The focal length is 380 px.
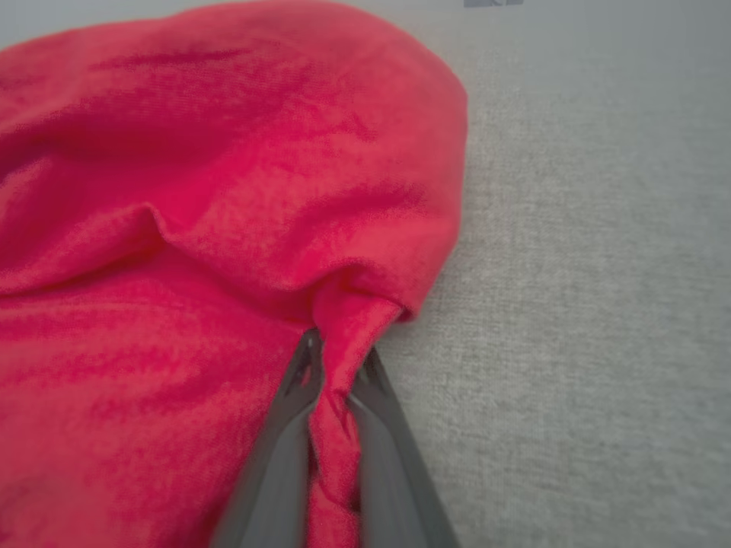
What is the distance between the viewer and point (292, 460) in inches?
2.40

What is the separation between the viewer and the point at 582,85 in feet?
0.537

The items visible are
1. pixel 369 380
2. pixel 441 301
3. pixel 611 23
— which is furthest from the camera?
pixel 611 23

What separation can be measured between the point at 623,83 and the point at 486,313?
0.127 m

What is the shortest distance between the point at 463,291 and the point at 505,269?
0.046 ft

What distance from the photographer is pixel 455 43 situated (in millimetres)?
206

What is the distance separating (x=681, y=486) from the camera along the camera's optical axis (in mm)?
74

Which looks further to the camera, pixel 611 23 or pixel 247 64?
pixel 611 23

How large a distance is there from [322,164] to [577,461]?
0.282ft

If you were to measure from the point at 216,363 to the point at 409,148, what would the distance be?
70mm

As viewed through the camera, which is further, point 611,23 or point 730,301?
point 611,23

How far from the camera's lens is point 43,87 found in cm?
8.5

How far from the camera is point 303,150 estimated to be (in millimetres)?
92

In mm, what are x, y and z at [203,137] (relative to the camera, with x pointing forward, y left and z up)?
(93, 40, 34)

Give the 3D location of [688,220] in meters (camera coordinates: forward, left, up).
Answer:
(0.113, -0.091, 0.015)

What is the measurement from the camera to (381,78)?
0.306 ft

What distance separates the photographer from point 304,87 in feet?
0.301

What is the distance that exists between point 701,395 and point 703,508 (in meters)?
0.024

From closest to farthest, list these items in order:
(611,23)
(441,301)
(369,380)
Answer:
(369,380) < (441,301) < (611,23)

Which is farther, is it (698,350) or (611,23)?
(611,23)

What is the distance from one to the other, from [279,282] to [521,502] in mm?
71

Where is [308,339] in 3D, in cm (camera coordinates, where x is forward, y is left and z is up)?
(8.9, 1.4, -1.6)

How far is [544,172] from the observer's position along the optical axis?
0.132 meters
